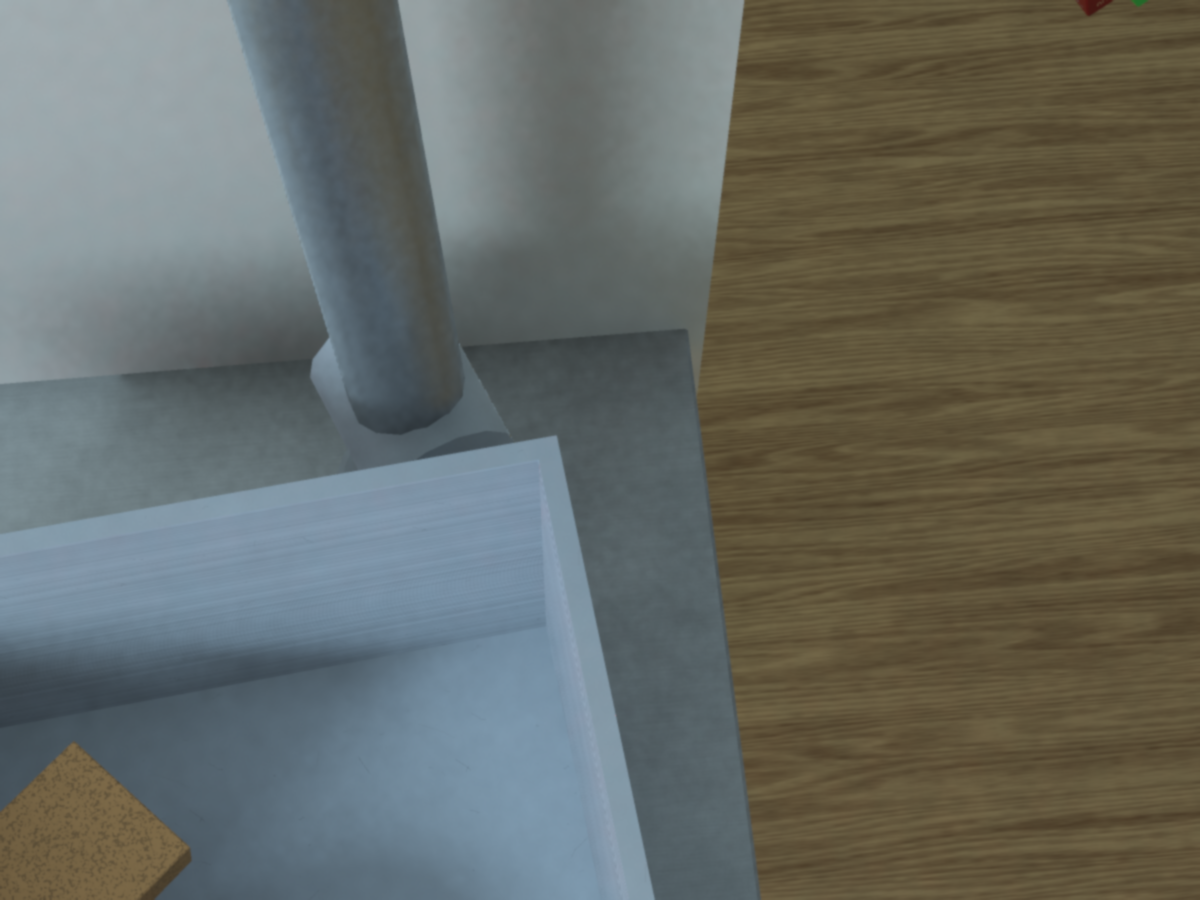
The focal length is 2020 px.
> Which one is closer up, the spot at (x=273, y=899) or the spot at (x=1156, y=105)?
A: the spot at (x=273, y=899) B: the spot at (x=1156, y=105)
A
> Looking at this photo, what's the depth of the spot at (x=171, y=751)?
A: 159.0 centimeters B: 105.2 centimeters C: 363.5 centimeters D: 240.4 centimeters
B
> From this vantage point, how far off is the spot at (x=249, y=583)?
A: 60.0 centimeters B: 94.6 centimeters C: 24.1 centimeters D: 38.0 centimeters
B
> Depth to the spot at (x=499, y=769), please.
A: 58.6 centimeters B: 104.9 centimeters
B
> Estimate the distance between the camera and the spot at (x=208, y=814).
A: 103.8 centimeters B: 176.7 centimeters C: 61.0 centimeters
A
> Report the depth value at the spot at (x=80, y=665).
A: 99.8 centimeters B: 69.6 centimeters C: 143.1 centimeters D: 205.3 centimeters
A
